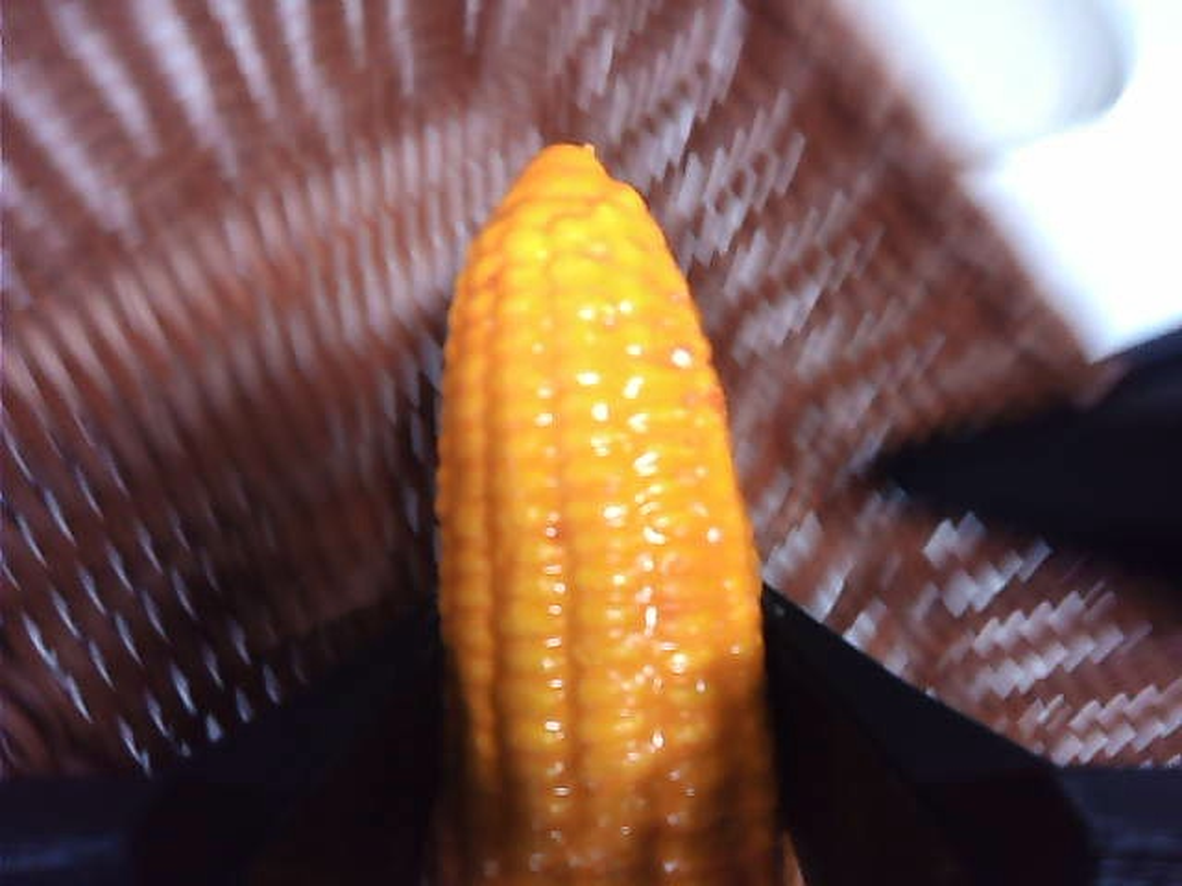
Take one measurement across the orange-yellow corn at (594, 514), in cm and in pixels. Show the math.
Actual size ≈ 4.3 cm
Edges: (436, 516), (745, 514)
Apparent size = √((745 - 436)² + (516 - 514)²) = 309 px
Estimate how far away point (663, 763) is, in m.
0.101
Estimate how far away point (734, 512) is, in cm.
11.7
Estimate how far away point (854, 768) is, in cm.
9.2
